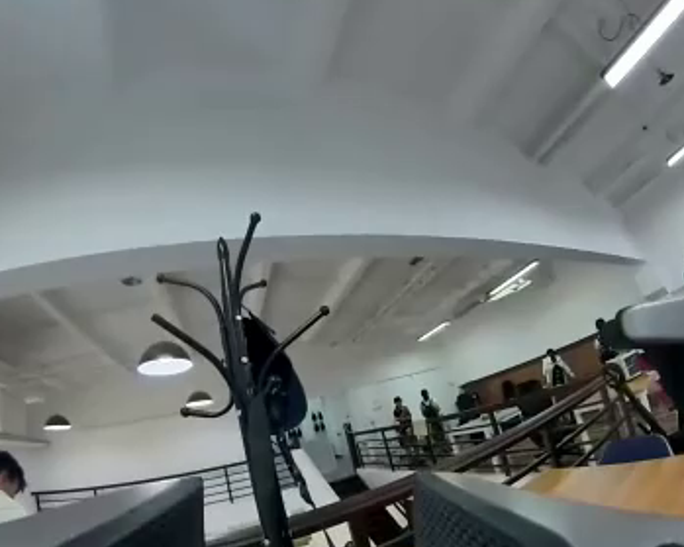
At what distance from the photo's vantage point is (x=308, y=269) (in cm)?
437.3

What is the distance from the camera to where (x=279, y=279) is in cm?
437.6

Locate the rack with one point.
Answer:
(265, 491)

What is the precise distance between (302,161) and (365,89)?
1283mm

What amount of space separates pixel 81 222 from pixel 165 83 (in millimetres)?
1328

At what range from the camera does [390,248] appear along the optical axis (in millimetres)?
1719

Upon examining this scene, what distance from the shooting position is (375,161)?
200.5cm

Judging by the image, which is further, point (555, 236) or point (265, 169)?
point (555, 236)

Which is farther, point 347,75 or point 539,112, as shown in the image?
point 539,112

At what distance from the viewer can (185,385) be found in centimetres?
501.8

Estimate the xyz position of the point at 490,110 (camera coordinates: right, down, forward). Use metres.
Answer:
(1.549, -1.743, 2.882)

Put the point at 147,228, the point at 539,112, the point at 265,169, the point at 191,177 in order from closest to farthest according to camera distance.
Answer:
the point at 147,228 → the point at 191,177 → the point at 265,169 → the point at 539,112

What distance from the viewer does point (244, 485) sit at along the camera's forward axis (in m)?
4.843

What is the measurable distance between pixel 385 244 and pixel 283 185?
63.6 centimetres

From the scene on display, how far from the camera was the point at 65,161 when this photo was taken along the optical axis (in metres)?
1.204

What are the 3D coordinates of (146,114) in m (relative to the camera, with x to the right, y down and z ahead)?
(-1.175, -1.043, 1.571)

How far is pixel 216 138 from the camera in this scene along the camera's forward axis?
1.632 meters

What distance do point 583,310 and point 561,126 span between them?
10.973 feet
